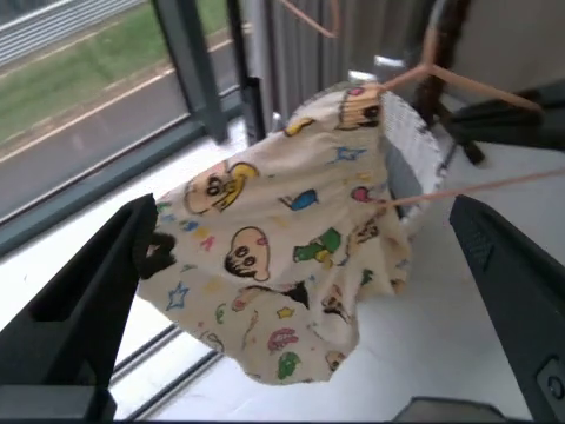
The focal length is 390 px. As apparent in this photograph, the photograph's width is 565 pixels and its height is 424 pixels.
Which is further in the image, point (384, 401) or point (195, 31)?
point (195, 31)

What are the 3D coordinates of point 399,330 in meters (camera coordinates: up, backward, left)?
(-0.343, -1.115, -0.336)

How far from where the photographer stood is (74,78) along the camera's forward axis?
1191mm

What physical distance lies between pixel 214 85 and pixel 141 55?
0.264m

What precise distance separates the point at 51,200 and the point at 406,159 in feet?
3.989

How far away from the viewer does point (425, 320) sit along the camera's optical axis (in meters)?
1.128

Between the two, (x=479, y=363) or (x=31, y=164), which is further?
(x=31, y=164)

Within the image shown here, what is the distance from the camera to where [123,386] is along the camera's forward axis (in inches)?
41.49

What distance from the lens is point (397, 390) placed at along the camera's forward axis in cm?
102.8

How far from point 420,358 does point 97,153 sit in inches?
50.57

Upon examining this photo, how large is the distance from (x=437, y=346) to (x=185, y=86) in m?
1.236

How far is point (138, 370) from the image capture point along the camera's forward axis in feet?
3.542

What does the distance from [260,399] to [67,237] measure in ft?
2.856

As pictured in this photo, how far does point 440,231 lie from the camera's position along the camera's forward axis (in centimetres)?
128.4

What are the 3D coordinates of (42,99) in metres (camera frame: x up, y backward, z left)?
(0.352, -1.165, 0.751)

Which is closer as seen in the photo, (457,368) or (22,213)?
(457,368)

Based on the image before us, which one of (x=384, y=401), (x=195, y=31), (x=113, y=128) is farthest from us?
(x=113, y=128)

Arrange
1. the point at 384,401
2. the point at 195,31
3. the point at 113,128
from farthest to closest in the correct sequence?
the point at 113,128, the point at 195,31, the point at 384,401

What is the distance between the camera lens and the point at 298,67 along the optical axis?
1359 mm

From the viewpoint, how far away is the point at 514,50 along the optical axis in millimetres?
1360

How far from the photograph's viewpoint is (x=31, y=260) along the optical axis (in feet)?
4.200

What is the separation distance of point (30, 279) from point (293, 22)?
1.211 metres

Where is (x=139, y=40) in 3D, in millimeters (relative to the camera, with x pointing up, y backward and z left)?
(571, -1258, 479)
